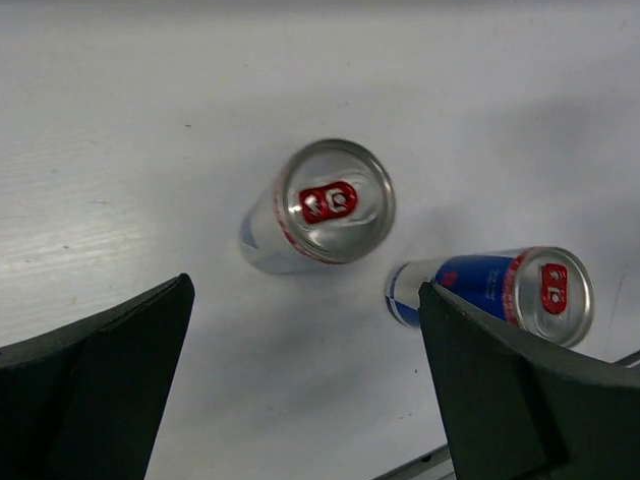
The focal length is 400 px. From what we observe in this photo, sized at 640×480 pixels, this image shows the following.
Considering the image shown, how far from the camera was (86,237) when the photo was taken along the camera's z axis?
0.817 ft

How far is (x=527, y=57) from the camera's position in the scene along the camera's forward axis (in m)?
0.385

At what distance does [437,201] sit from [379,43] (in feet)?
0.465

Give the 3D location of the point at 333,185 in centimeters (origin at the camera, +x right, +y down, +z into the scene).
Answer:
(0.5, -2.2, 16.1)

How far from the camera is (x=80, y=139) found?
0.254 m

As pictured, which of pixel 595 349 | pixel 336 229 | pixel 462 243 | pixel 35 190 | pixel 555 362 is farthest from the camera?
pixel 595 349

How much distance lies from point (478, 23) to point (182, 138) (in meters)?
0.293

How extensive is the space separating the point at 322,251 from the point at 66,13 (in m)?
0.247

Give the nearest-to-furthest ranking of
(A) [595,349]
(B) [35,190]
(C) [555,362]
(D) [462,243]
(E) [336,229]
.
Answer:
(C) [555,362]
(E) [336,229]
(B) [35,190]
(D) [462,243]
(A) [595,349]

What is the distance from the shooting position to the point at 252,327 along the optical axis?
27.6 cm

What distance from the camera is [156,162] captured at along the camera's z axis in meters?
0.267

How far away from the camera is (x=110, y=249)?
9.95 inches

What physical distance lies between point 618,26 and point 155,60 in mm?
480

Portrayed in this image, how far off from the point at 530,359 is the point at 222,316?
22.3 cm

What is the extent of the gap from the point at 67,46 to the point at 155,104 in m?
0.063

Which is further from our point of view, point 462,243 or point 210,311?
point 462,243

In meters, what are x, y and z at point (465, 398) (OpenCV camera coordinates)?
(0.038, 0.041, 0.103)

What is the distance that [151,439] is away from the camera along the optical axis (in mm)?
116

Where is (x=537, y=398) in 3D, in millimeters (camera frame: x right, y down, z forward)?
(39, 28, 70)

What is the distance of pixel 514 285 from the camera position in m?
0.191

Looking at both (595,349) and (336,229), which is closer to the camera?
(336,229)

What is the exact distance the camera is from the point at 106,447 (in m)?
0.091

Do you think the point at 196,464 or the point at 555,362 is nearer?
the point at 555,362
